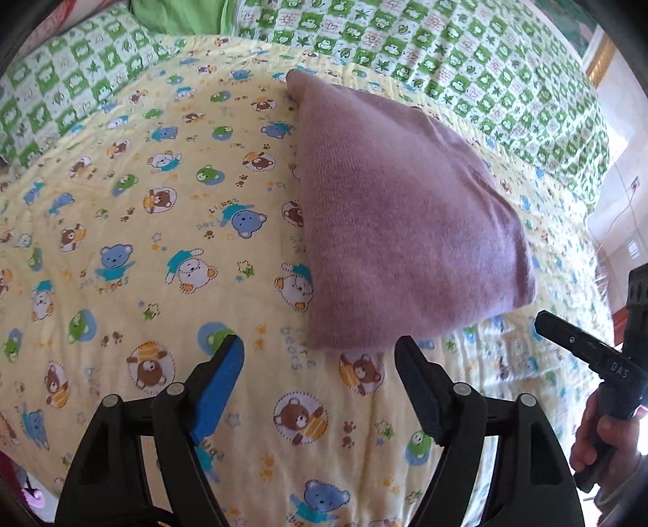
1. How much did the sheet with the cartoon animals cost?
The photo can't show what the sheet cost.
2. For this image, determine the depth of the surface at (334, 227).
170 millimeters
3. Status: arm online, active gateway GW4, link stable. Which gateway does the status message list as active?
GW4
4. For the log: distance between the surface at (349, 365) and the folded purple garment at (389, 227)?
104 millimeters
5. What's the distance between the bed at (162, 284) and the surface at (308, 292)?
114 millimeters
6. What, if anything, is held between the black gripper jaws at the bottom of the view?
Nothing is held between the jaws, which are open.
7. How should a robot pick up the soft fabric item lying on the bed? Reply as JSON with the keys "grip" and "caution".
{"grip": "pinch a folded edge or close gently around the layers", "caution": "lift slowly so it doesn't unfold or snag"}
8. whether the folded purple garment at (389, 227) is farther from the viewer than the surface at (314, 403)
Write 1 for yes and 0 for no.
1
